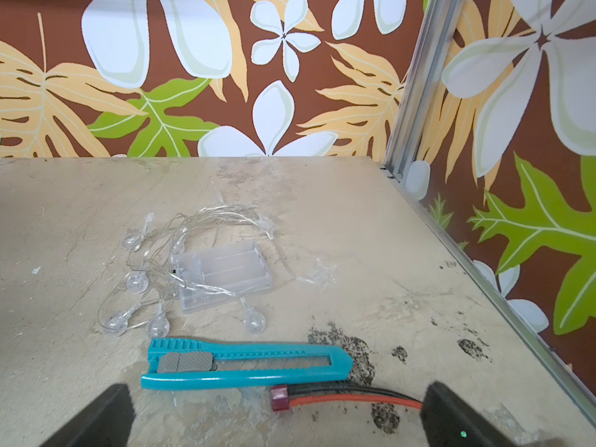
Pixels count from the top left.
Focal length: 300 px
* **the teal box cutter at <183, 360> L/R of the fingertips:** left
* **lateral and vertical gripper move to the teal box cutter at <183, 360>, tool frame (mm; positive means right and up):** -63, -75
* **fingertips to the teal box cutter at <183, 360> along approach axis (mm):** 81
